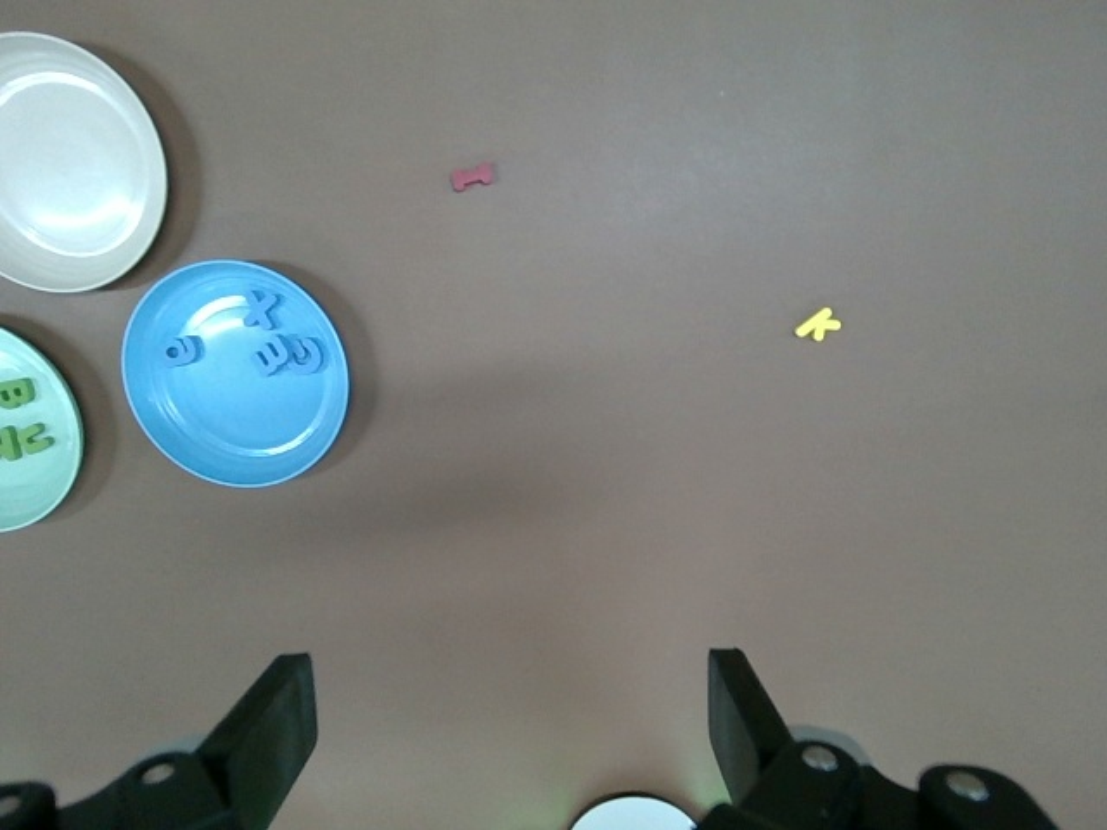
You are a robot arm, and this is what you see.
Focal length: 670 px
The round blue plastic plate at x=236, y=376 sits 59.0 centimeters from the camera.
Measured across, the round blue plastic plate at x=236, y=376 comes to 19.7 centimeters.
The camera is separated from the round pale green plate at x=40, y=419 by 60.2 centimeters.
